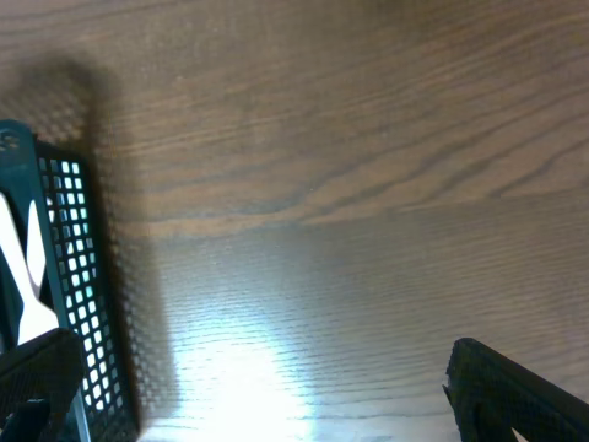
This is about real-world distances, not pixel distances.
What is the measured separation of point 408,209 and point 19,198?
0.330m

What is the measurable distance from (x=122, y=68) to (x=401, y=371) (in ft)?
1.112

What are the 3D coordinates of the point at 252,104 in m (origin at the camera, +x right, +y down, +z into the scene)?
(-0.035, -0.093, 0.317)

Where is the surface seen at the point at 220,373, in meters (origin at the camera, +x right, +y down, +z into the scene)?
(-0.064, 0.131, 0.336)

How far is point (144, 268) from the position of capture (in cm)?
33.3

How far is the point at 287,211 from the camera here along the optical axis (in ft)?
1.057

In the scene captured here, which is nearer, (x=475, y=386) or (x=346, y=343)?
(x=475, y=386)

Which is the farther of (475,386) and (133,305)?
(133,305)

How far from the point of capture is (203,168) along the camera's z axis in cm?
32.4

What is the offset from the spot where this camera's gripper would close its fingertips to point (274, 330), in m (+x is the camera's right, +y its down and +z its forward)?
(-0.009, 0.057, 0.236)

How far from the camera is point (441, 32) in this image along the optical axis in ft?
1.003

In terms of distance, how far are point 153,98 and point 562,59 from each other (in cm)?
31.2

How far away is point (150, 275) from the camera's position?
333mm

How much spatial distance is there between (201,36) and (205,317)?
0.232 m

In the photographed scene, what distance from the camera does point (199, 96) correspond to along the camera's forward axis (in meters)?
0.319

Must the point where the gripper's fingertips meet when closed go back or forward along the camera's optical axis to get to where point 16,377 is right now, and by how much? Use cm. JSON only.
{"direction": "back", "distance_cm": 2.4}

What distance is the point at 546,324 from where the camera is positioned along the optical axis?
31.8 centimetres

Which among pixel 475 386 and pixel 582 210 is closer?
pixel 475 386

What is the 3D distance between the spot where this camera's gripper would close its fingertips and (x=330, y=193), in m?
0.235

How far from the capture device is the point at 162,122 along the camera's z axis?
323mm

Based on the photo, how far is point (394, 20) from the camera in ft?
1.006

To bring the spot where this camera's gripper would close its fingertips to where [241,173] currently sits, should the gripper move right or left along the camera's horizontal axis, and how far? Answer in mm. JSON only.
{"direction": "left", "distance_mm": 36}

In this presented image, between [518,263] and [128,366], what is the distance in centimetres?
33.2

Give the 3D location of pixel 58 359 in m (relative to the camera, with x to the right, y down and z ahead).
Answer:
(-0.053, 0.031, 0.085)

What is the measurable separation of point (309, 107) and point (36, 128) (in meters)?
0.239
